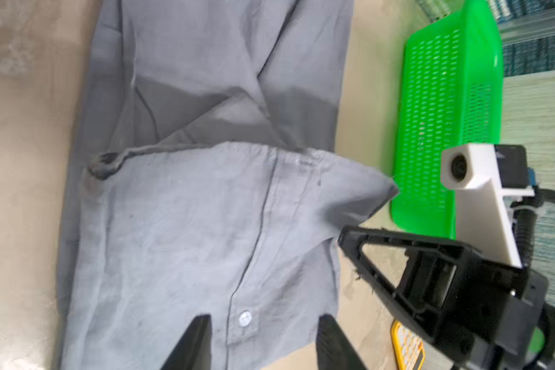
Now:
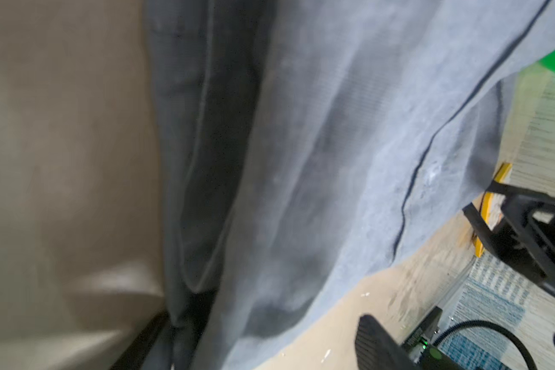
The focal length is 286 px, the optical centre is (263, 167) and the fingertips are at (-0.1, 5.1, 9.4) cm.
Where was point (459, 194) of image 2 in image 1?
[298, 330]
